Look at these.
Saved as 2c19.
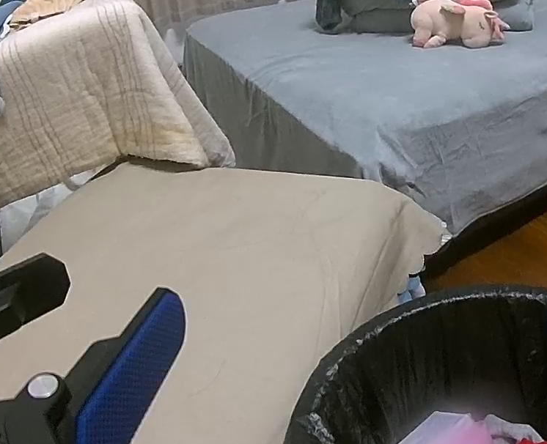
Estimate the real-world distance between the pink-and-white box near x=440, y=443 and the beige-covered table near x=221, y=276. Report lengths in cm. 30.8 cm.
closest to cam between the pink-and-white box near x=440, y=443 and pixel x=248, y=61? The pink-and-white box near x=440, y=443.
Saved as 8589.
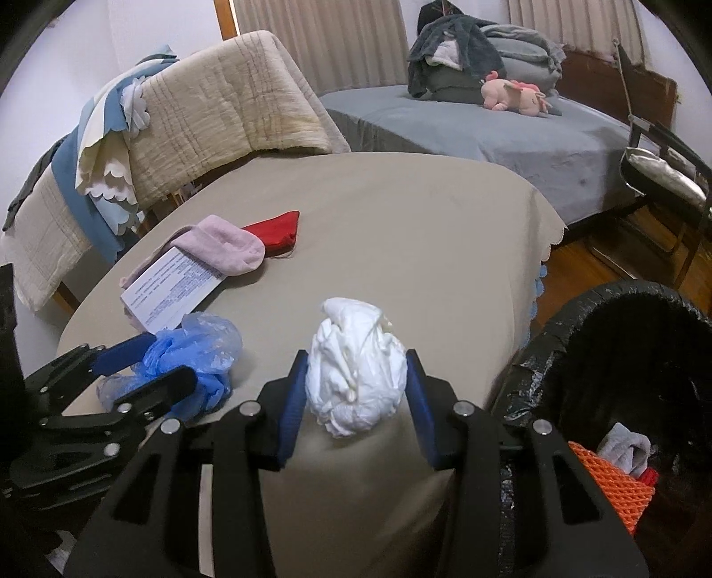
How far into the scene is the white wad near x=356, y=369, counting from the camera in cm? 8.9 cm.
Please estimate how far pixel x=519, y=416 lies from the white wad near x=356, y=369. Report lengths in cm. 9.2 cm.
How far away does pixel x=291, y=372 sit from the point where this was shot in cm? 10.0 cm.
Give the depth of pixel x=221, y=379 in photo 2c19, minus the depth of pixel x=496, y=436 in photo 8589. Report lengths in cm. 35.8 cm.
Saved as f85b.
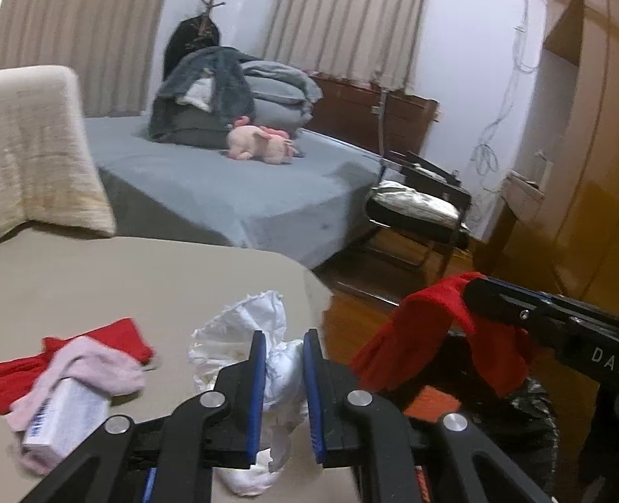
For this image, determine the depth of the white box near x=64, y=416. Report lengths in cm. 15.2 cm.
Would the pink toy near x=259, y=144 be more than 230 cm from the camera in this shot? No.
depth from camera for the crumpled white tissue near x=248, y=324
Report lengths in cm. 11.9 cm.
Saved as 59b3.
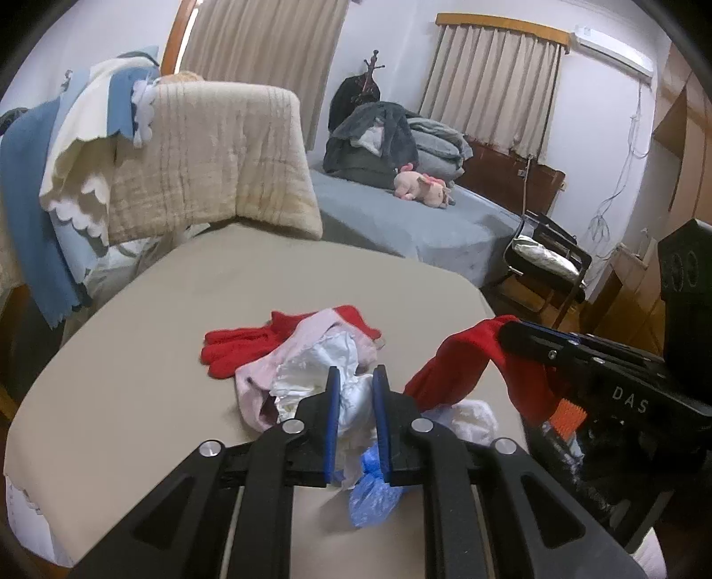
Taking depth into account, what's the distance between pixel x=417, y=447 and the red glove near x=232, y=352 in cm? 23.7 cm.
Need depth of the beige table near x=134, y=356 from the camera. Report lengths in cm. 22.1 cm.
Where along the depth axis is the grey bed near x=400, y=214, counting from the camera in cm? 97.1 cm.
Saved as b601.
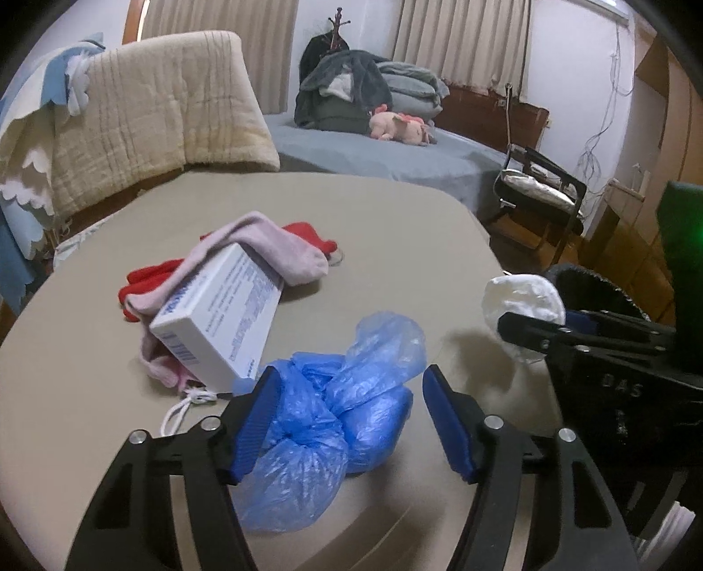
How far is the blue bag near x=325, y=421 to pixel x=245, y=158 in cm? 44.2 cm.
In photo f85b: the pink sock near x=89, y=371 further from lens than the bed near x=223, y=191 No.
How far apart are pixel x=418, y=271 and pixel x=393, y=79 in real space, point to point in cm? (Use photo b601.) 144.2 cm.
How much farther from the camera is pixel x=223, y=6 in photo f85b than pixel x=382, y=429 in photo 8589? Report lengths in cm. 223.5 cm.
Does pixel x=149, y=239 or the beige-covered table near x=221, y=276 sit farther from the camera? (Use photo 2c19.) Pixel x=149, y=239.
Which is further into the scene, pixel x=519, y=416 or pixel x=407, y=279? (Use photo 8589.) Pixel x=407, y=279.
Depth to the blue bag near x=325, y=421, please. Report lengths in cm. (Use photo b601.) 10.5 cm.
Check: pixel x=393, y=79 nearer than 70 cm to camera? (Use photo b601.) No.
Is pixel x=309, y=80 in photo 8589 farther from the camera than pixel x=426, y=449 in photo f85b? Yes.
